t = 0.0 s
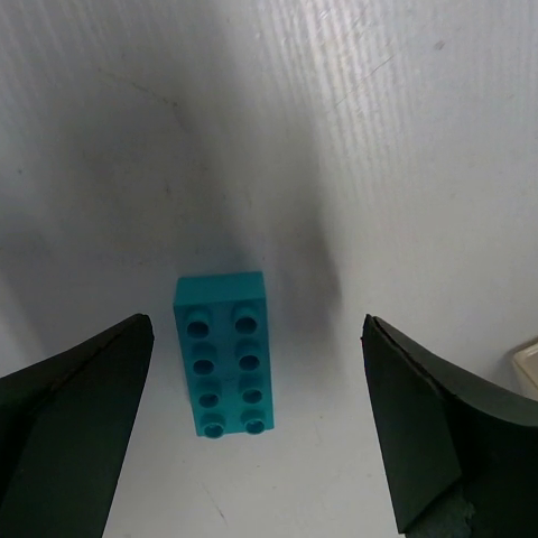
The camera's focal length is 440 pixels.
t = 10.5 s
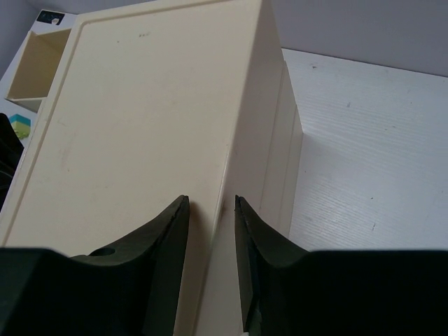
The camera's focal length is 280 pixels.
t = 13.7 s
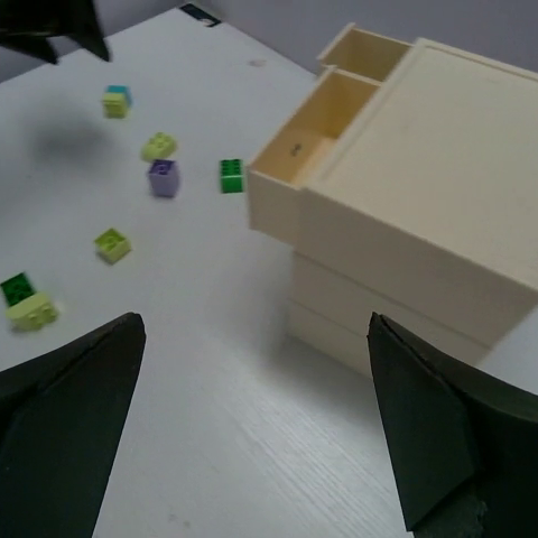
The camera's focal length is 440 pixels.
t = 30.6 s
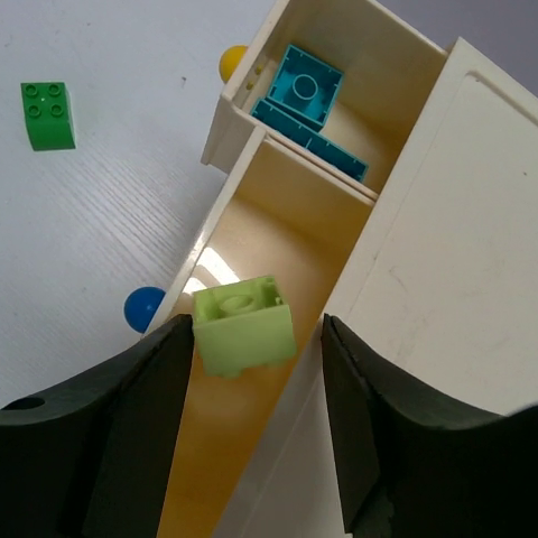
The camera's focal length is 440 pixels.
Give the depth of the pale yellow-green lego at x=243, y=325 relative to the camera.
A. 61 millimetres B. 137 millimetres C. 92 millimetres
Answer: B
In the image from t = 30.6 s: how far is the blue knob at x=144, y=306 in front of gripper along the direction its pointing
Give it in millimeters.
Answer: 18 millimetres.
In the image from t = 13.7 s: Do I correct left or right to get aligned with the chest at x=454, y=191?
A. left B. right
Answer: B
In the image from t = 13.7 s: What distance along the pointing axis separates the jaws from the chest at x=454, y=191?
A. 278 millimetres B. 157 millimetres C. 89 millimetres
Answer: B
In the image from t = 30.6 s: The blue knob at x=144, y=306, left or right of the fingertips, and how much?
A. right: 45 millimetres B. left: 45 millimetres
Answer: B
